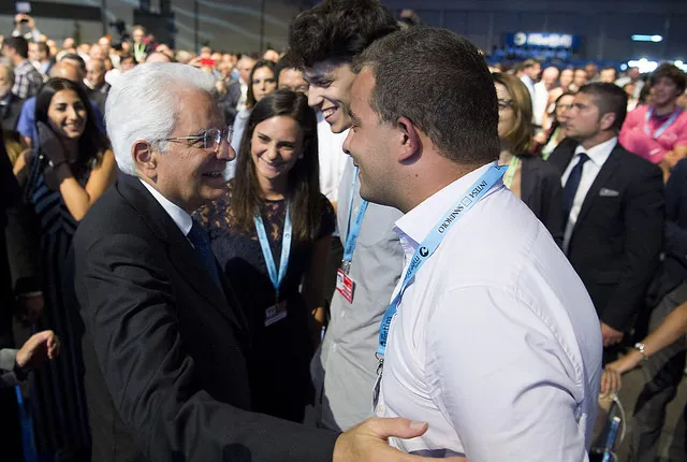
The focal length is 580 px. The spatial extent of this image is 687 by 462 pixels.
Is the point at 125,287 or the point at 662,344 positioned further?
the point at 662,344

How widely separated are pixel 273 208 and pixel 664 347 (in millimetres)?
1949

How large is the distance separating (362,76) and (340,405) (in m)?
1.20

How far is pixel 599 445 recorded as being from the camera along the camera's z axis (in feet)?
8.84

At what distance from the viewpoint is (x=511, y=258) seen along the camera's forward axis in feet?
3.28

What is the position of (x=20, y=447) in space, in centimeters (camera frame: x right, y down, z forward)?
(-162, 108, 292)

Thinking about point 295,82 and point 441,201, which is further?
point 295,82

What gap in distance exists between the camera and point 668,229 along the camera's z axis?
3.38 meters

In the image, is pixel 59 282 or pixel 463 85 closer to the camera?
pixel 463 85

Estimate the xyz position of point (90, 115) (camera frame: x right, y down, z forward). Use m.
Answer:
(-1.56, -0.71, 3.60)

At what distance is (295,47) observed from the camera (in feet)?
6.93

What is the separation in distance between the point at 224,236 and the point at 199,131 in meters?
0.96

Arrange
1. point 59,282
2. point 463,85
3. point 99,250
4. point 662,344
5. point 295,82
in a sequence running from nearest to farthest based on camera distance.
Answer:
1. point 463,85
2. point 99,250
3. point 662,344
4. point 59,282
5. point 295,82

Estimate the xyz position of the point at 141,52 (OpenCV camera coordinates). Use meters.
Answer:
(-3.88, -3.43, 11.16)

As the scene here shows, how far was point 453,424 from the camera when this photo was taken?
0.98 m

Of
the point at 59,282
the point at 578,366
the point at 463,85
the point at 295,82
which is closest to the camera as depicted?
the point at 578,366

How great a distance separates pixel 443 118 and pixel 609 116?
114 inches

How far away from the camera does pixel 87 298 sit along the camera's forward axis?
1455 mm

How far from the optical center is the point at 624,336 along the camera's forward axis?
3.49m

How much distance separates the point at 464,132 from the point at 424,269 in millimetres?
283

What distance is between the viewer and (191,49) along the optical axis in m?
22.3

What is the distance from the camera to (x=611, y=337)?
3.29 m

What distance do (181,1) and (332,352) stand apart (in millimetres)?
22502
